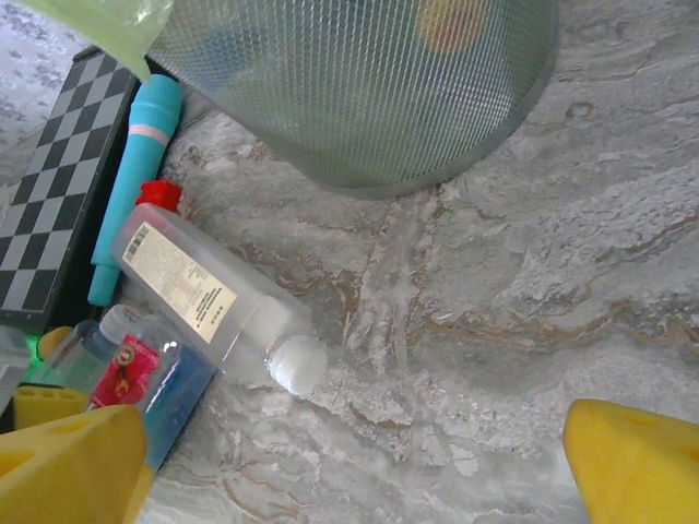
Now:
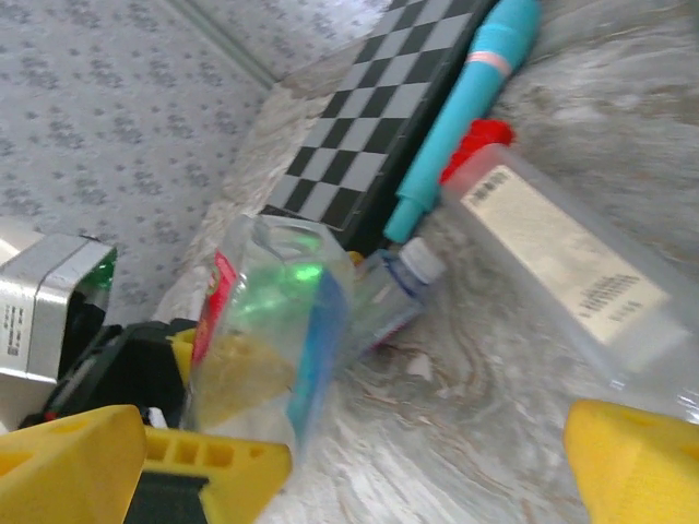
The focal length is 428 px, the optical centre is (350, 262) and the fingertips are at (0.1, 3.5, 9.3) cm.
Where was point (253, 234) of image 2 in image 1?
out of view
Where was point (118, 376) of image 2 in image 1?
out of view
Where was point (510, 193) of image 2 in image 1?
[150, 244]
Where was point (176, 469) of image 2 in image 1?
out of view
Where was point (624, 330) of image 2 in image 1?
[216, 329]
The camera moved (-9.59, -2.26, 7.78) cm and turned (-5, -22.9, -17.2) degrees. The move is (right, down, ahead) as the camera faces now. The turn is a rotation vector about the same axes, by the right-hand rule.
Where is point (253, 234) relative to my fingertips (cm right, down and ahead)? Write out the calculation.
In image 1: out of view, so can't triangulate
Depth ≈ 16.1 cm
Right of the camera = (x − centre x) × depth ÷ focal length = (253 − 350) × 16.1 ÷ 428 = -3.6 cm
Down from the camera = (y − centre y) × depth ÷ focal length = (234 − 262) × 16.1 ÷ 428 = -1.1 cm
Offset = (right, down, depth) − fingertips = (-3.6, -1.1, 16.1) − (0.1, 3.5, 9.3) = (-3.7, -4.6, 6.8) cm
Between the fingers? no
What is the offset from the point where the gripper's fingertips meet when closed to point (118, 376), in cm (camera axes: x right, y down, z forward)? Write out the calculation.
In image 1: out of view, so can't triangulate
Depth ≈ 19.5 cm
Right of the camera = (x − centre x) × depth ÷ focal length = (118 − 350) × 19.5 ÷ 428 = -10.6 cm
Down from the camera = (y − centre y) × depth ÷ focal length = (376 − 262) × 19.5 ÷ 428 = 5.2 cm
Offset = (right, down, depth) − fingertips = (-10.6, 5.2, 19.5) − (0.1, 3.5, 9.3) = (-10.7, 1.7, 10.2) cm
Between the fingers? no
